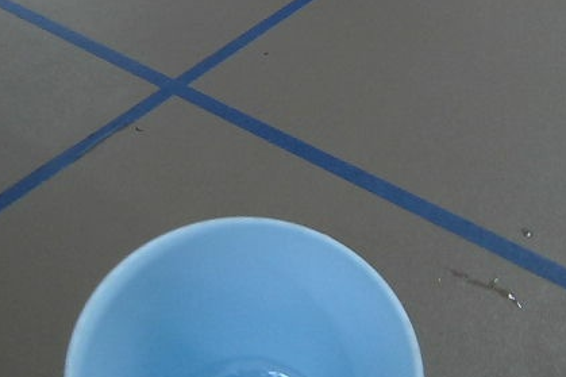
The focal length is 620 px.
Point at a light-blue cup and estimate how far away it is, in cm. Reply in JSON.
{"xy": [242, 347], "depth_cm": 19.8}
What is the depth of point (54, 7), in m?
0.43
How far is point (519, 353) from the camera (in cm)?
22.0
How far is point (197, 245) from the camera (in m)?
0.18
